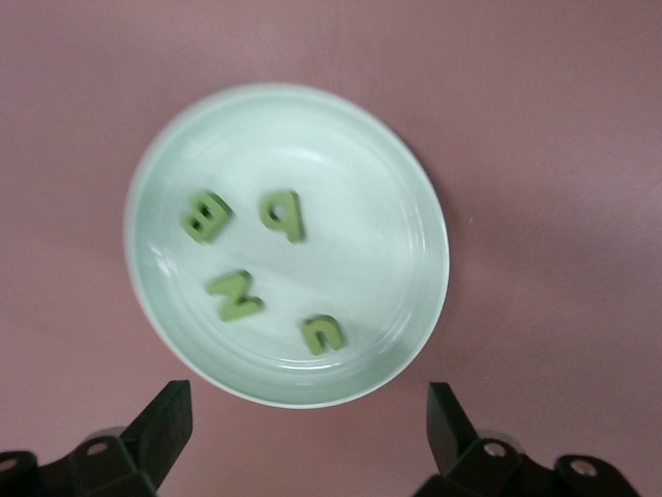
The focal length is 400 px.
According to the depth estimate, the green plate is 222 mm from the camera.
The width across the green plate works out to 198 mm.
